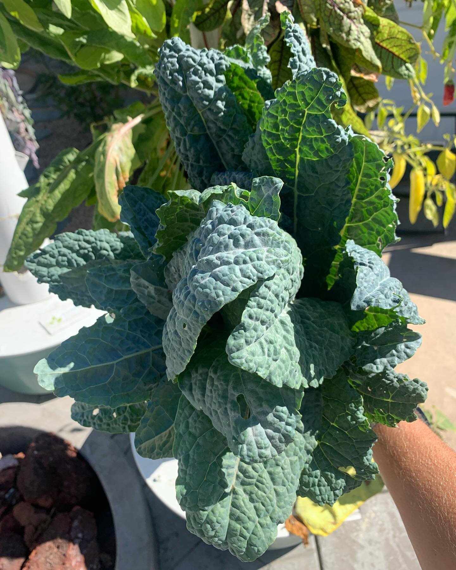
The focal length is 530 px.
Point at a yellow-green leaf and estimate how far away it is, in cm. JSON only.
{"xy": [114, 167], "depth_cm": 73.5}
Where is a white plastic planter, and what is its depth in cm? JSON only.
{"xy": [166, 490], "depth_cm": 73.3}
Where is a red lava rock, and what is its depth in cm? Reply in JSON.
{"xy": [53, 473], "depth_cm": 86.5}
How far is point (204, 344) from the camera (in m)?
0.485
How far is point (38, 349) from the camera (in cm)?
102.6
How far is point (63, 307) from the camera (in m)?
1.137
